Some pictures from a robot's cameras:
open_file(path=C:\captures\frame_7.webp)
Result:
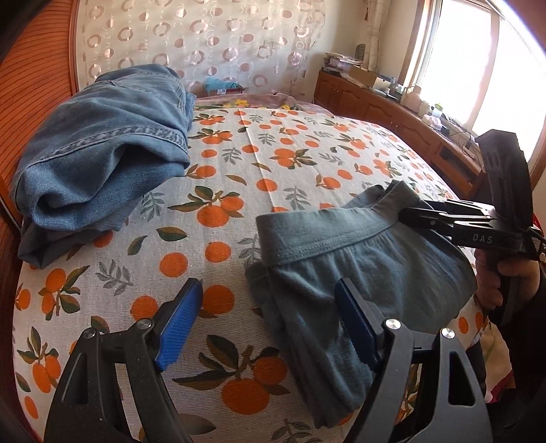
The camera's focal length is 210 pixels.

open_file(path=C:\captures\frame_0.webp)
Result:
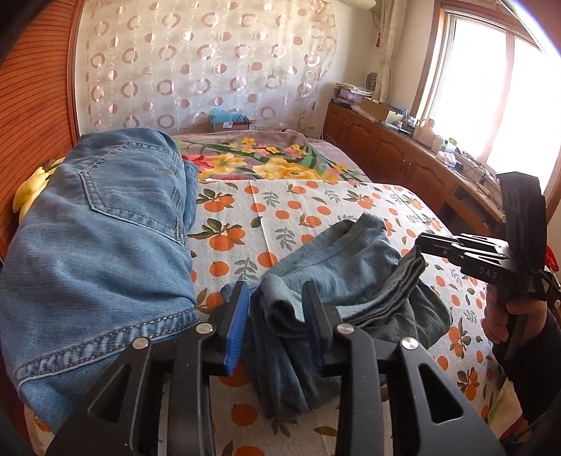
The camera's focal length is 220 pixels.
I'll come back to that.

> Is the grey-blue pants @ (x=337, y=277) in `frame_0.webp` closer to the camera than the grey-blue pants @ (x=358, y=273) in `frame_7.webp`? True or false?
False.
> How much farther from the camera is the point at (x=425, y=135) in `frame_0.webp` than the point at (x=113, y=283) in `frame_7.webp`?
1.181 m.
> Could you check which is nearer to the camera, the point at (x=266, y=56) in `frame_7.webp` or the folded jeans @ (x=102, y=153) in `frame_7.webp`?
The folded jeans @ (x=102, y=153) in `frame_7.webp`.
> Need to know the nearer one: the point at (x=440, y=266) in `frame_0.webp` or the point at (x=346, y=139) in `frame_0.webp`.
The point at (x=440, y=266) in `frame_0.webp`.
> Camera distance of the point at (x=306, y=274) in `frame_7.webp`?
0.126 m.
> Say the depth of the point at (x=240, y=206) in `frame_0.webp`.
0.290 m.
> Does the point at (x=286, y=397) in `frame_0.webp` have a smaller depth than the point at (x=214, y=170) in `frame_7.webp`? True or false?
True.
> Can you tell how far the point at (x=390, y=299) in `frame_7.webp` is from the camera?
0.133 m.
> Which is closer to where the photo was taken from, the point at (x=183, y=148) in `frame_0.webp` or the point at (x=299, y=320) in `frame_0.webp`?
The point at (x=299, y=320) in `frame_0.webp`.
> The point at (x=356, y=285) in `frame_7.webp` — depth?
0.133 m.
